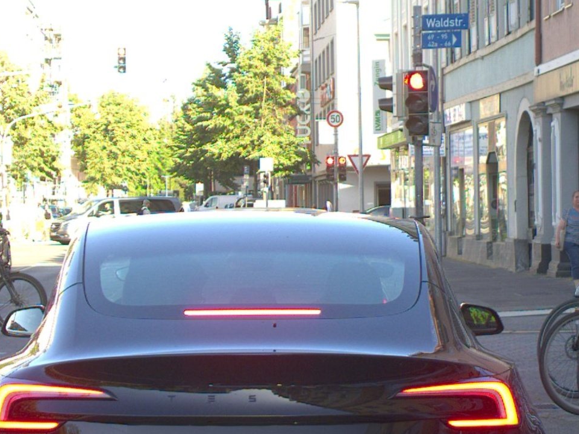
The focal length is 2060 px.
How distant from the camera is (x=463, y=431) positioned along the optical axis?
18.6ft

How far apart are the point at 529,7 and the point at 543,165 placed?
3274 mm

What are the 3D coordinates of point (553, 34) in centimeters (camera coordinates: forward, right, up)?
(4064, 518, 357)

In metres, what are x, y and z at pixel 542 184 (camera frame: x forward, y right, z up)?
(43.09, 5.26, 0.67)

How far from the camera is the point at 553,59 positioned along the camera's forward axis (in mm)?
40591

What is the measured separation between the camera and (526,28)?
4343 centimetres

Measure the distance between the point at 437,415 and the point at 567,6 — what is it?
33906 millimetres

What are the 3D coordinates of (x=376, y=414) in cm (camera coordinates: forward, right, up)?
(581, 25, -55)

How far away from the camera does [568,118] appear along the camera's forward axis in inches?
1540

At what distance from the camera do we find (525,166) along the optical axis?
44010 millimetres

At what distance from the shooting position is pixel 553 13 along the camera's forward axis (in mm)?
40449

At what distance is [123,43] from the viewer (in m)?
64.6

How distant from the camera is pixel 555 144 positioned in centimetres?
3929

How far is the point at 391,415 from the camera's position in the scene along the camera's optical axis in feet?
19.0

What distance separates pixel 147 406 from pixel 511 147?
135ft
